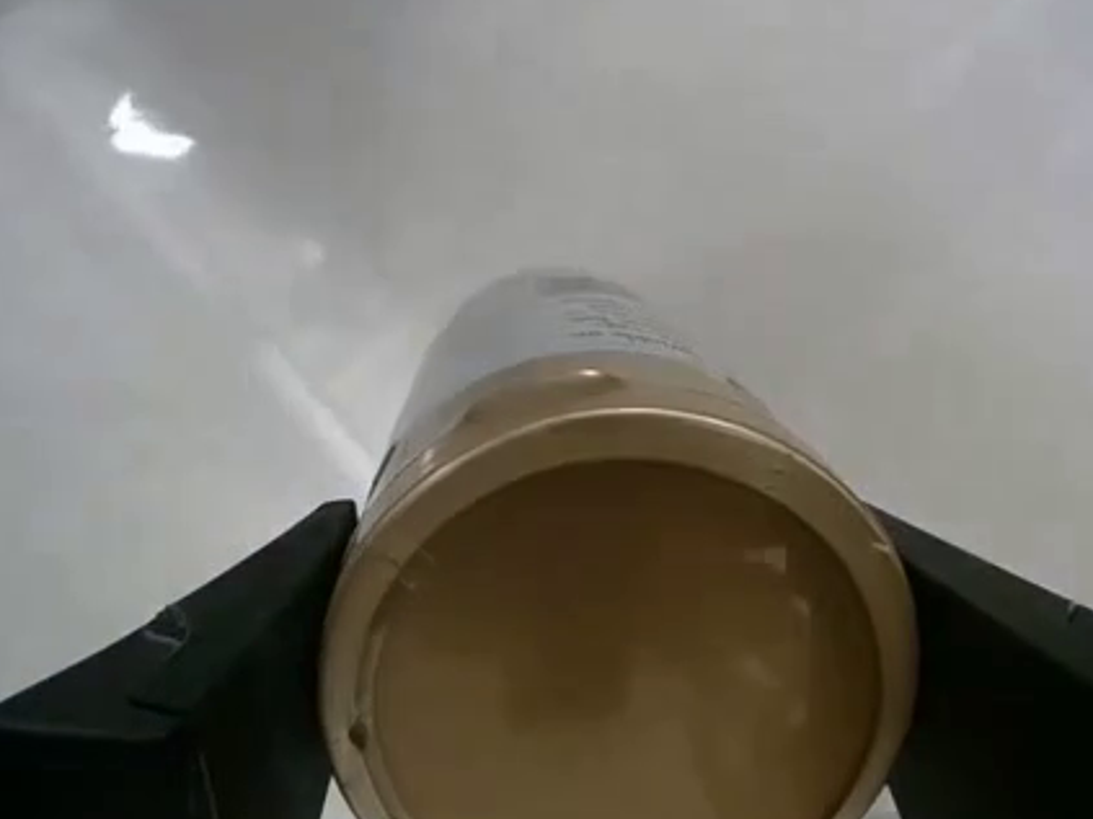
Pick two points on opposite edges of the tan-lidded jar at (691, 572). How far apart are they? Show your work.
Actual size ≈ 5.3 cm
Endpoints: (344, 572), (900, 572)
Apparent size = 900 − 344 = 556 px
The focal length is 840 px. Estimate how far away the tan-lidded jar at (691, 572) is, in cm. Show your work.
Depth = focal length × actual size ÷ apparent size = 840 × 5.3 ÷ 556 = 8.0 cm
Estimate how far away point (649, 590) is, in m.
0.083
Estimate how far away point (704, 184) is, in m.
0.309
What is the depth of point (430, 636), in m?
0.082
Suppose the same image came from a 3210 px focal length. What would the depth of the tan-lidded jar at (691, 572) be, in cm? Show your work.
Depth = focal length × actual size ÷ apparent size = 3210 × 5.3 ÷ 556 = 30.6 cm
